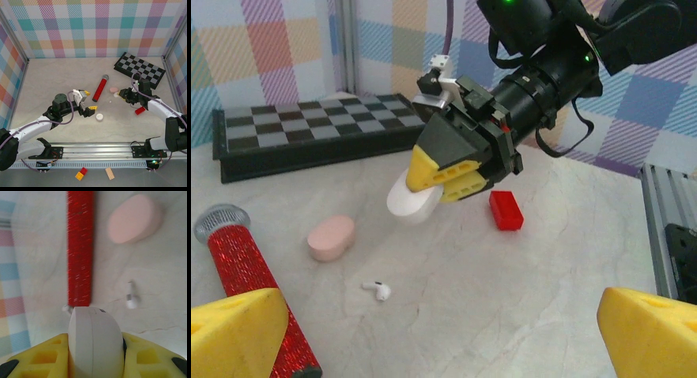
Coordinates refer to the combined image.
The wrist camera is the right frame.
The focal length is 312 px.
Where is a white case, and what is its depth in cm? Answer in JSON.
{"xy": [412, 202], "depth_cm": 27.4}
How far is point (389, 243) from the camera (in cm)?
38.3
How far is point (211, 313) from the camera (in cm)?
7.2
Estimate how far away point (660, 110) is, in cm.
58.4
